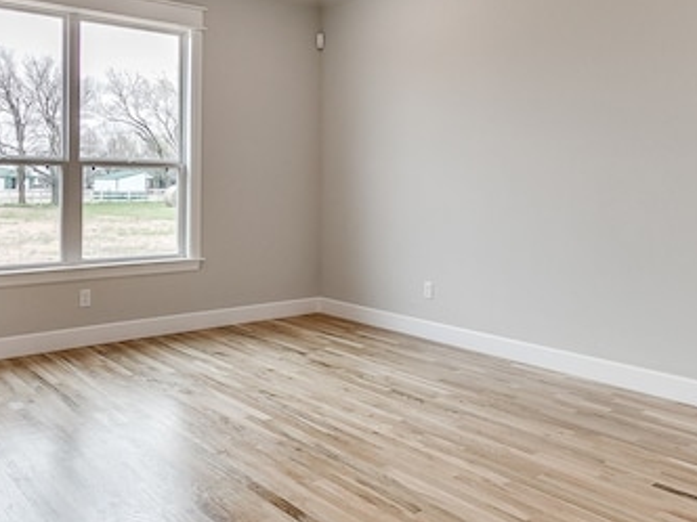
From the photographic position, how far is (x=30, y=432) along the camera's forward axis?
3.21m

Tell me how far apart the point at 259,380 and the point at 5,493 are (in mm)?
1718

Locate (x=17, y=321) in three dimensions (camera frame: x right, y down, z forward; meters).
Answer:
(-2.29, 0.41, 4.53)

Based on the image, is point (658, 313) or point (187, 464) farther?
point (658, 313)

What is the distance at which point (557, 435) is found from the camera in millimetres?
3366

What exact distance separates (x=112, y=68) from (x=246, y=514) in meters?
3.62

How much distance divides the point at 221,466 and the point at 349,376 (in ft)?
4.75

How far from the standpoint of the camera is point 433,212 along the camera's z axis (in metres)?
5.11

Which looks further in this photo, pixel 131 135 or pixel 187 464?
pixel 131 135

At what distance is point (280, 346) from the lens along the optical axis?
495cm

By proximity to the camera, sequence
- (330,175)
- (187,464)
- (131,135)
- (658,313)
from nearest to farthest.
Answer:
(187,464) → (658,313) → (131,135) → (330,175)

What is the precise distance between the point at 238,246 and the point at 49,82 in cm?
199

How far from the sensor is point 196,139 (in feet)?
17.2

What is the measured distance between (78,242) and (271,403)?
210 cm

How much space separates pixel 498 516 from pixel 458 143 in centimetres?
293

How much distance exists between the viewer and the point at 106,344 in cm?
489

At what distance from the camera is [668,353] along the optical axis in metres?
3.93

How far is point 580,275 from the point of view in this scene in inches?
168

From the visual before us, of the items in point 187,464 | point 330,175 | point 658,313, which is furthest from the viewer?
point 330,175

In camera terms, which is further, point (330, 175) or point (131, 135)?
point (330, 175)

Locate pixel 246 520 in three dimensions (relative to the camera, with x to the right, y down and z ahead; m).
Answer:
(-0.37, 0.91, 2.48)

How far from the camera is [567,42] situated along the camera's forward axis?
4.18m

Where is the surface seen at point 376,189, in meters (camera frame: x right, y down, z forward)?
(0.23, -0.62, 5.54)
